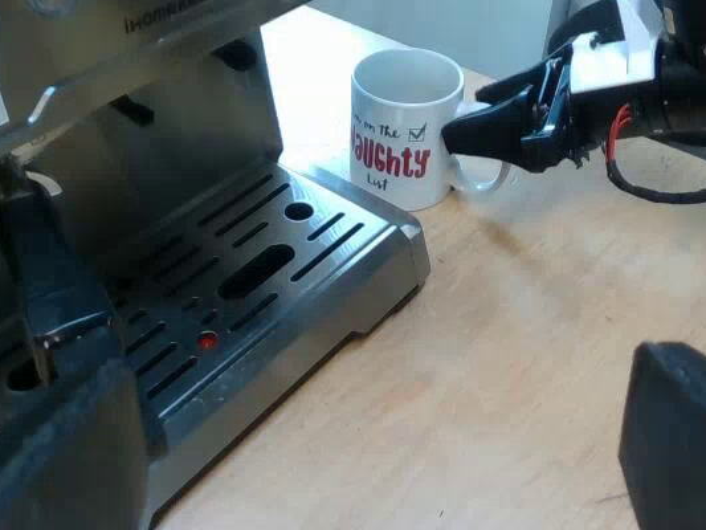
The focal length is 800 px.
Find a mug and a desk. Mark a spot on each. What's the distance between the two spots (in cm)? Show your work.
Mug: pixel (407, 126), depth ≈ 54.8 cm
Desk: pixel (550, 331), depth ≈ 51.2 cm
Gap in the image plane ≈ 16.2 cm
Depth gap = 54.8 − 51.2 = 3.6 cm
Distance = √(gap in the image plane² + depth gap²) = √(16.2² + 3.6²) = 16.6 cm
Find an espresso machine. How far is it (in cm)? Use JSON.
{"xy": [126, 13], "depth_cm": 27.5}
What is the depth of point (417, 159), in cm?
56.7
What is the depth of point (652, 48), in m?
0.463
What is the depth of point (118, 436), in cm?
10.8
